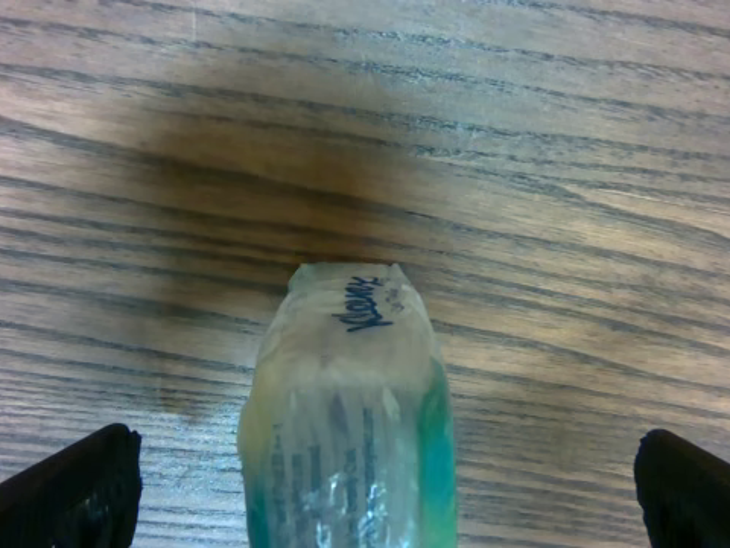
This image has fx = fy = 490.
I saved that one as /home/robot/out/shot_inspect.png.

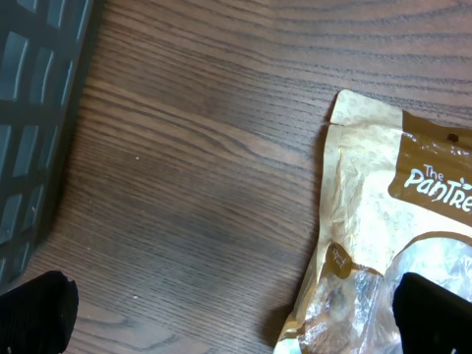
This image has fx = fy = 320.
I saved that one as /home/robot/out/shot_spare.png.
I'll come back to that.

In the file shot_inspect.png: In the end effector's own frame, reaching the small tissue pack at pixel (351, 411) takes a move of 0.2 in to the left, 1.2 in up and 0.9 in back.
